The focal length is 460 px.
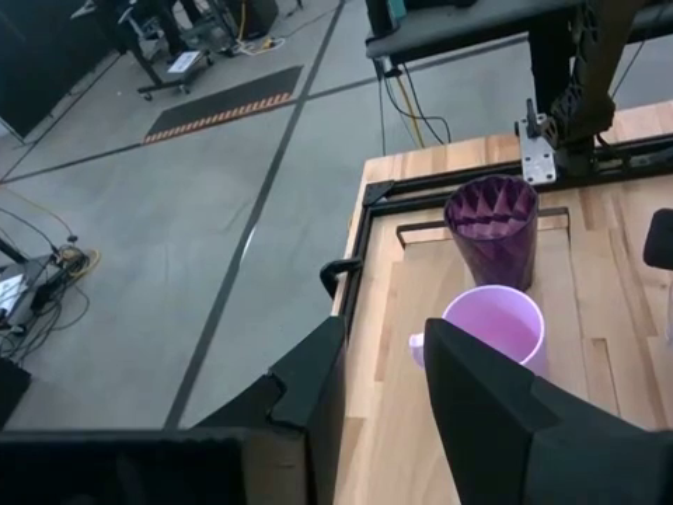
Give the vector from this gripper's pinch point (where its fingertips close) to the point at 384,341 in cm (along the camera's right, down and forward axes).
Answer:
(6.2, 11.6, 58.5)

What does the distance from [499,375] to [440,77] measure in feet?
9.191

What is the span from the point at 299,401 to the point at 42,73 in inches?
238.66

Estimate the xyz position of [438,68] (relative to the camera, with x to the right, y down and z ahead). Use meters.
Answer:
(0.606, -1.100, 2.700)

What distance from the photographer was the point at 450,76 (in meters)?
2.585

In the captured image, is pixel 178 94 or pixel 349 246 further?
pixel 178 94

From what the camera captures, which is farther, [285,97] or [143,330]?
[285,97]

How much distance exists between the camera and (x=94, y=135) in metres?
4.308

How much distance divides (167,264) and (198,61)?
8.390 feet

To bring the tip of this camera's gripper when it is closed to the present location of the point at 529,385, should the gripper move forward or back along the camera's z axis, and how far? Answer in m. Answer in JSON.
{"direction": "back", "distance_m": 0.039}

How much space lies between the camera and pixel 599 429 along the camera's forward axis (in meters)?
0.057

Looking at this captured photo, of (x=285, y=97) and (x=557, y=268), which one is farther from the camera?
(x=285, y=97)

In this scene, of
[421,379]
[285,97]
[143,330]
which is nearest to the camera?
[421,379]

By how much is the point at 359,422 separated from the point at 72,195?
3739 millimetres

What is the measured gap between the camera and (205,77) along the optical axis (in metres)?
4.173

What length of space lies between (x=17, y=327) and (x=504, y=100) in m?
2.924

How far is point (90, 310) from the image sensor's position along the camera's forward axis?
252.4cm

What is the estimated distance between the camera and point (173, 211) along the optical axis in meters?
2.883

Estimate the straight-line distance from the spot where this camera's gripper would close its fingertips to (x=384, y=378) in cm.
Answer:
56.9

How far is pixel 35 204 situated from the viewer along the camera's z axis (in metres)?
3.785

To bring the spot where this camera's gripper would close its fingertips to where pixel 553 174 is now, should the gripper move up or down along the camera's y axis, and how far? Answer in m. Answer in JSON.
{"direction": "up", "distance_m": 0.148}

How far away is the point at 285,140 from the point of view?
288.8 centimetres

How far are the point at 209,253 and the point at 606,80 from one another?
215.0 centimetres

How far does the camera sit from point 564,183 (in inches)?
29.22

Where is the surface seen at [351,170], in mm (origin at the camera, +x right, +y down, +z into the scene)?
(78, -435, 2419)

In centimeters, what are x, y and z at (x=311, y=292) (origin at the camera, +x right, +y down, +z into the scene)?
(-10.5, 17.2, 195.8)

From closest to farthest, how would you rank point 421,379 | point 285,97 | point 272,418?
point 272,418 → point 421,379 → point 285,97
